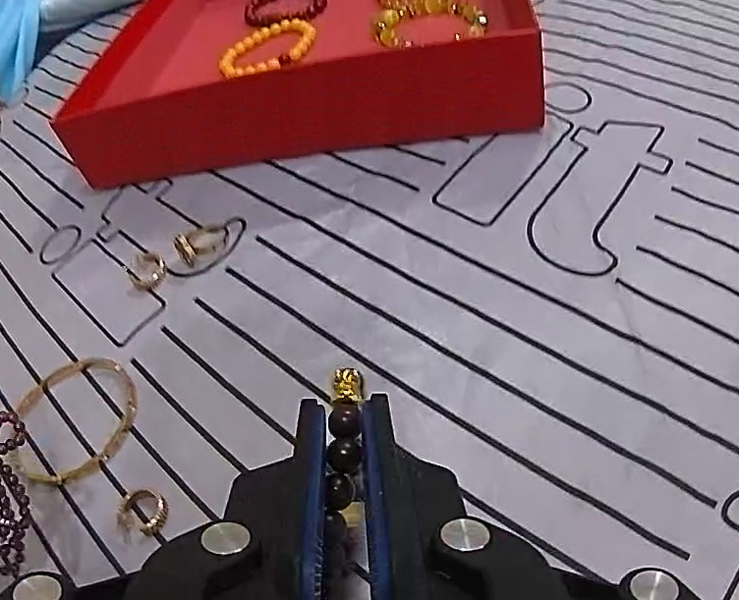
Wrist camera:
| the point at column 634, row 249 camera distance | 21.1 centimetres |
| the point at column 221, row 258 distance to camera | 25.5 centimetres |
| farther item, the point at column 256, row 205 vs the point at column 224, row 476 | the point at column 256, row 205 |
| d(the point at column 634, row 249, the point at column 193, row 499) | 17.9 centimetres |
